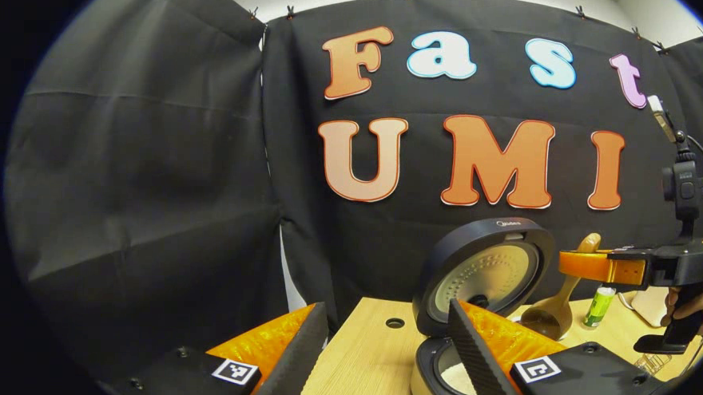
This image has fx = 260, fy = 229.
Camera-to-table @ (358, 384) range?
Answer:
Roughly 0.400 meters.
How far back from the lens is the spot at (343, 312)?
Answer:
Roughly 1.025 meters.
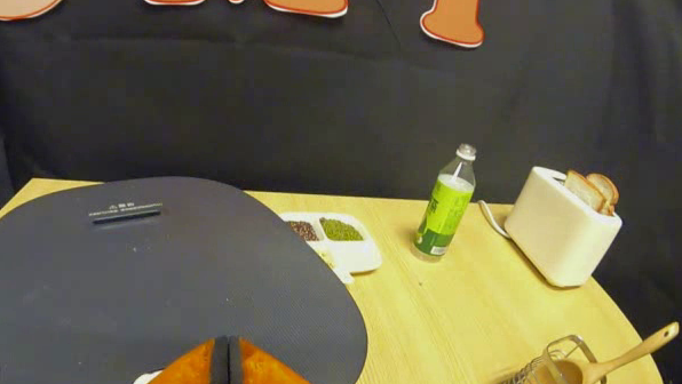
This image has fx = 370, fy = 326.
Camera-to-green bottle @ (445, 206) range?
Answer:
Roughly 0.526 meters.
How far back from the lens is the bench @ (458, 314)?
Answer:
Roughly 0.454 meters.
